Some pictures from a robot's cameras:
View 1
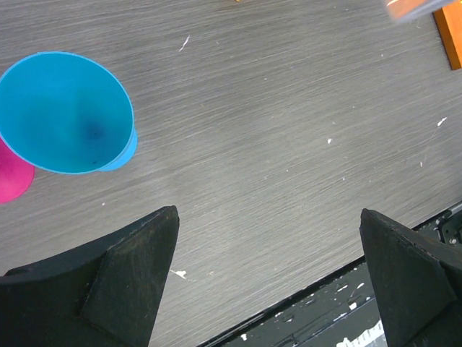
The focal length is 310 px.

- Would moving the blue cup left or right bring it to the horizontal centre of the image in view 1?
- Right
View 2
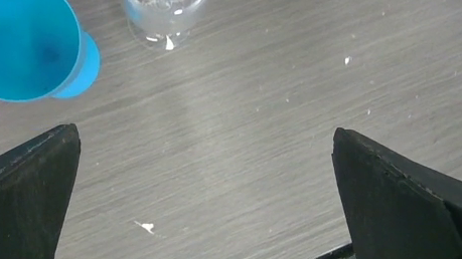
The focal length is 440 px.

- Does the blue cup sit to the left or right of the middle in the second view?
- Left
